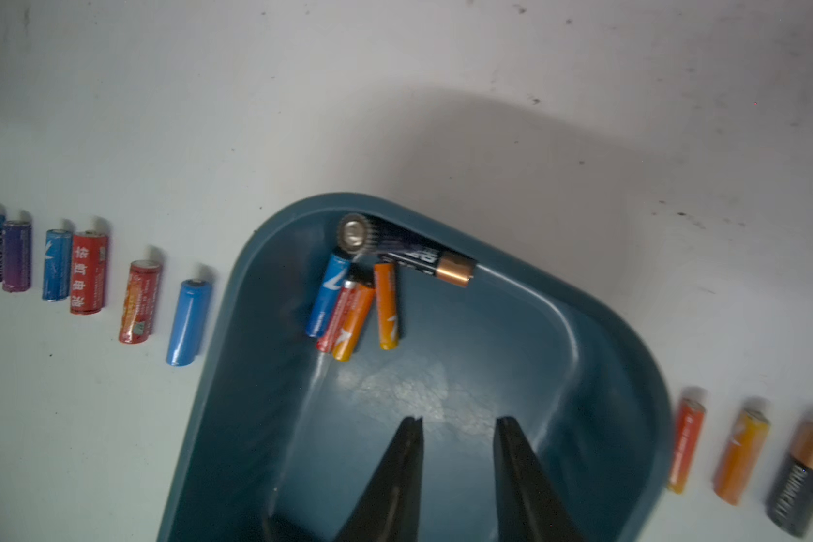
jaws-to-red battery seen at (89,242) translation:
left by 21.7 cm, up by 0.5 cm, forward by 11.2 cm
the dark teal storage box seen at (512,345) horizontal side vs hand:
right
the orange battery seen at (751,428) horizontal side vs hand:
right
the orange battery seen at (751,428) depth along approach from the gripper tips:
4.1 cm
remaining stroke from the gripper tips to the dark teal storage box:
7.1 cm
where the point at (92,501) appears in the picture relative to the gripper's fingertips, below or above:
below
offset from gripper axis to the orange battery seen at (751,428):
right by 14.2 cm, down by 5.0 cm
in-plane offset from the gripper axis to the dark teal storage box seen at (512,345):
right by 3.3 cm, down by 3.0 cm
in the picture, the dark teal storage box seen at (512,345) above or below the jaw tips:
above
